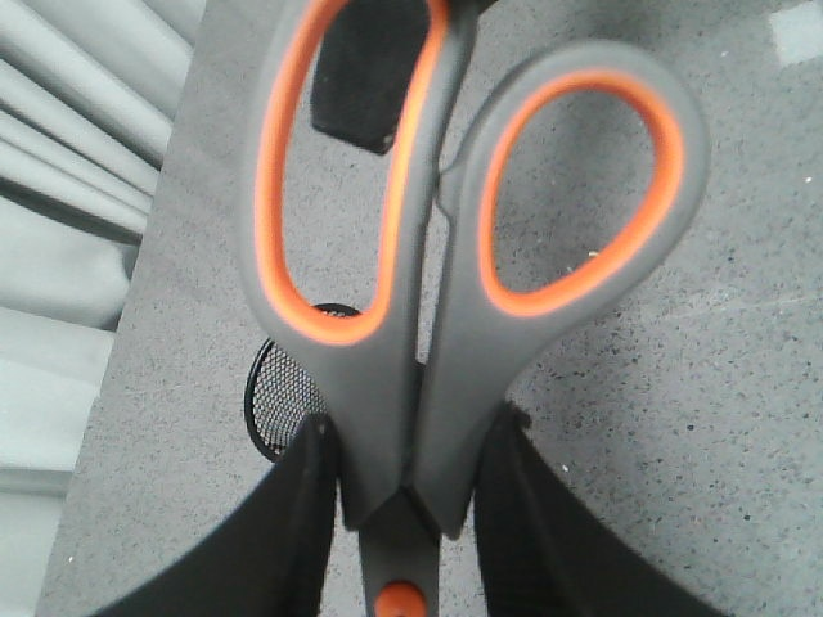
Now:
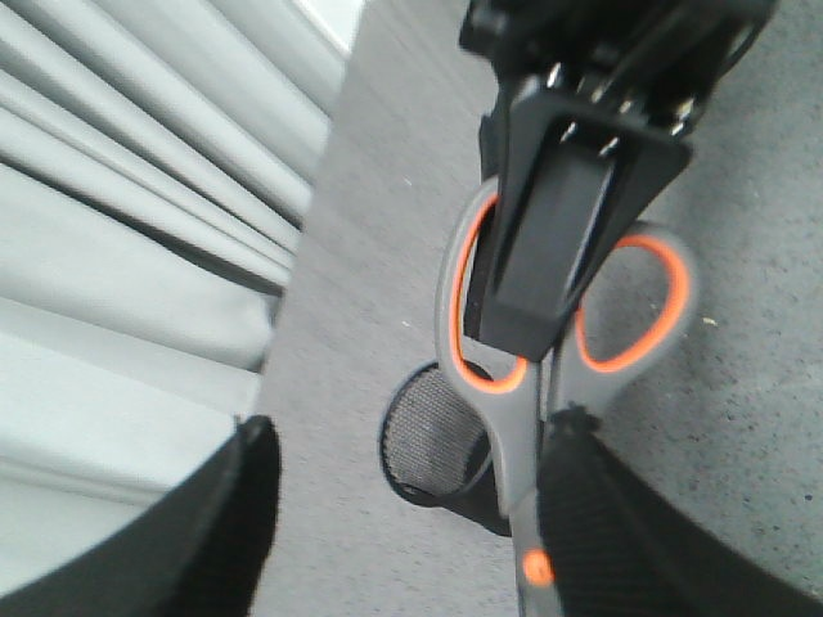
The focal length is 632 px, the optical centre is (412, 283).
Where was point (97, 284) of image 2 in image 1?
out of view
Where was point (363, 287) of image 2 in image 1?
[231, 231]
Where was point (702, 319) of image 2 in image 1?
[587, 252]
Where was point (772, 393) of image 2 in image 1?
[655, 325]
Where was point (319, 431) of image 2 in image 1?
[183, 391]
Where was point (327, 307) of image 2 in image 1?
[191, 255]
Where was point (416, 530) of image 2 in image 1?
hidden
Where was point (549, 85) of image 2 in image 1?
out of view
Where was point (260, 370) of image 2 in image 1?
[114, 328]
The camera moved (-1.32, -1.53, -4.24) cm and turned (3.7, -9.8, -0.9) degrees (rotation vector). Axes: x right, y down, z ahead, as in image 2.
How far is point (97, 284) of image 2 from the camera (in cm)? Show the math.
In image 1: out of view, so can't triangulate
Depth ≈ 59.2 cm
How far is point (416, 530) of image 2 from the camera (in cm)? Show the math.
In image 1: hidden, so can't triangulate
Depth ≈ 46.2 cm
